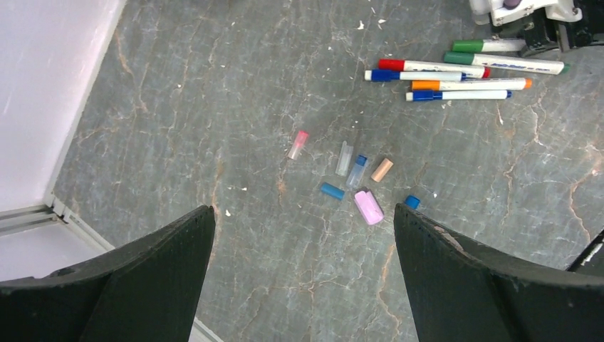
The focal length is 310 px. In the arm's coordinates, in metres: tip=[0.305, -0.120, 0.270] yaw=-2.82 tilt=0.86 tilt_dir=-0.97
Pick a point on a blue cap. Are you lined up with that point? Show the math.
Blue cap: at (361, 159)
Spot straight below the gripper: (368, 173)
Error right in the image: about -0.007 m
Error up in the image: about 0.017 m
Image right, in the arm's axes = (cos(yaw), sin(yaw)) = (cos(-2.82), sin(-2.82)) = (-0.949, -0.316)
Image up, in the arm's axes = (-sin(yaw), cos(yaw)) = (0.316, -0.949)
Move = error right * image right + error up * image up = -0.007 * (-0.949, -0.316) + 0.017 * (0.316, -0.949) = (0.012, -0.014) m
Target = tip + move = (0.305, -0.120) + (0.012, -0.014) = (0.317, -0.134) m
Length of the move = sqrt(0.012^2 + (-0.014)^2) = 0.018 m
Lined up (within 0.02 m)? 0.018 < 0.02, so yes
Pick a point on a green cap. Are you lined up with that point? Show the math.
Green cap: at (454, 57)
Spot straight below the gripper: (368, 173)
Error right in the image: about 0.097 m
Error up in the image: about 0.133 m
Image right, in the arm's axes = (cos(yaw), sin(yaw)) = (cos(-2.82), sin(-2.82)) = (-0.949, -0.316)
Image up, in the arm's axes = (-sin(yaw), cos(yaw)) = (0.316, -0.949)
Move = error right * image right + error up * image up = 0.097 * (-0.949, -0.316) + 0.133 * (0.316, -0.949) = (-0.050, -0.157) m
Target = tip + move = (0.305, -0.120) + (-0.050, -0.157) = (0.255, -0.277) m
Length of the move = sqrt((-0.050)^2 + (-0.157)^2) = 0.165 m
Lined up (within 0.02 m)? 0.165 >= 0.02, so no
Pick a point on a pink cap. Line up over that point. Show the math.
Pink cap: at (372, 213)
Spot straight below the gripper: (368, 173)
Error right in the image: about 0.007 m
Error up in the image: about -0.049 m
Image right, in the arm's axes = (cos(yaw), sin(yaw)) = (cos(-2.82), sin(-2.82)) = (-0.949, -0.316)
Image up, in the arm's axes = (-sin(yaw), cos(yaw)) = (0.316, -0.949)
Move = error right * image right + error up * image up = 0.007 * (-0.949, -0.316) + (-0.049) * (0.316, -0.949) = (-0.022, 0.044) m
Target = tip + move = (0.305, -0.120) + (-0.022, 0.044) = (0.283, -0.076) m
Length of the move = sqrt((-0.022)^2 + 0.044^2) = 0.049 m
Lined up before moving (within 0.02 m)? 0.049 >= 0.02, so no
